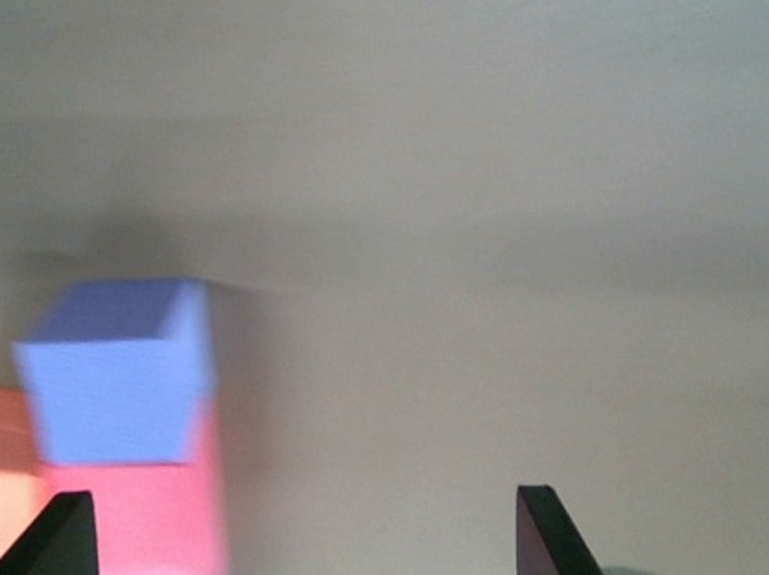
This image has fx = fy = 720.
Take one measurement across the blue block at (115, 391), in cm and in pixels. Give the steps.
Actual size ≈ 8.2 cm
Edge pixels: (112, 280), (117, 463)
Size in the image = √((117 − 112)² + (463 − 280)²) = 183 px
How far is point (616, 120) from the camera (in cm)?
31.0
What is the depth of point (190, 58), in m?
0.300
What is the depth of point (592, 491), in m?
0.390
